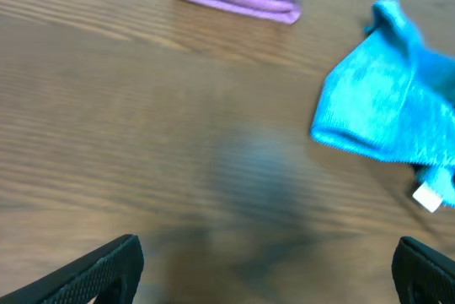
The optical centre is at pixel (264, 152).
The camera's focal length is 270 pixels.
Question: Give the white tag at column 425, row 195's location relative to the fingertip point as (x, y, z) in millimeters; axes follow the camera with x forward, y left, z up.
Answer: (154, -148, -6)

